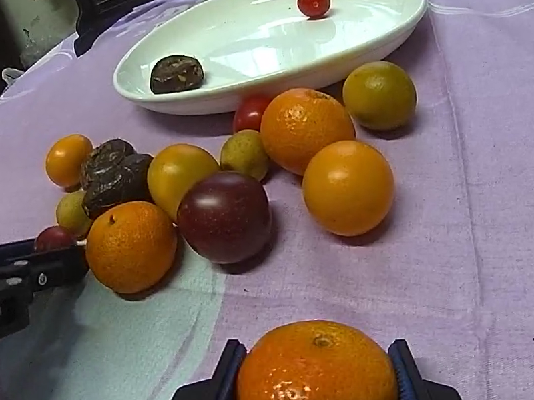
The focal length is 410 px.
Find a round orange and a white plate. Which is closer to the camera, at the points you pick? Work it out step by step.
Round orange: pixel (347, 185), depth: about 15.4 cm
White plate: pixel (250, 37), depth: about 33.6 cm
Depths: 15.4 < 33.6
Answer: round orange
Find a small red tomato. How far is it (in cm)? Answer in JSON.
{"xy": [314, 1], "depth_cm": 31.7}
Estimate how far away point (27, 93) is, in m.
0.446
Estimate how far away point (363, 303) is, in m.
0.152
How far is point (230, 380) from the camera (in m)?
0.098
